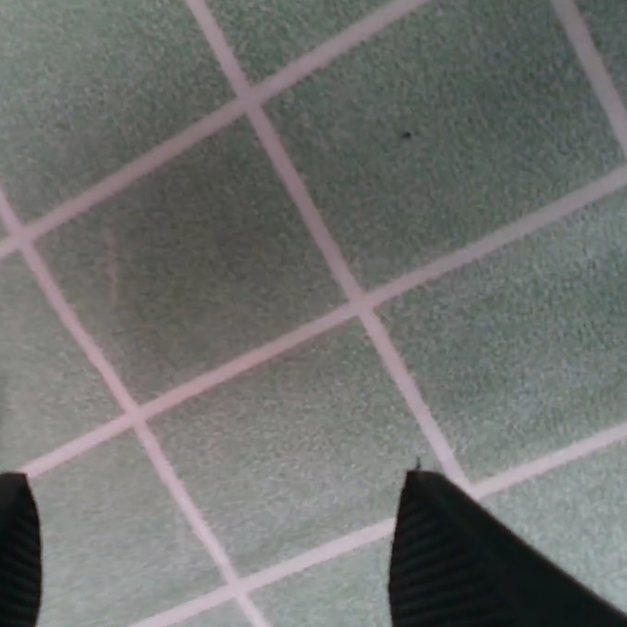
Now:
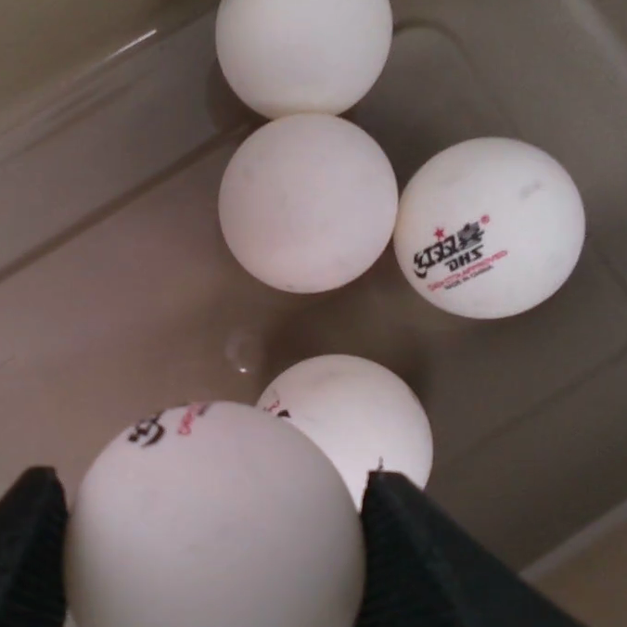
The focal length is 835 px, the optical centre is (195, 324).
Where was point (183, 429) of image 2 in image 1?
moved
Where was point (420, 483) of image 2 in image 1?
on the gripper
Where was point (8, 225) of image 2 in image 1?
out of view
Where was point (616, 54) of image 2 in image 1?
out of view
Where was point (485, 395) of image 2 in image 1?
out of view
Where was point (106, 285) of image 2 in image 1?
out of view
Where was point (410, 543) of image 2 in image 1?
on the gripper
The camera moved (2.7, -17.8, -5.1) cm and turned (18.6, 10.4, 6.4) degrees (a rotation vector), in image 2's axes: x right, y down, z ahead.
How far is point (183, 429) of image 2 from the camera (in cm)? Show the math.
Same point in image 1: it moved, so can't triangulate
Depth by eye: about 10.7 cm
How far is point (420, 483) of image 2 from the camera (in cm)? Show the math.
Same point in image 1: it moves with the camera, so can't triangulate
Depth by eye: about 17.5 cm
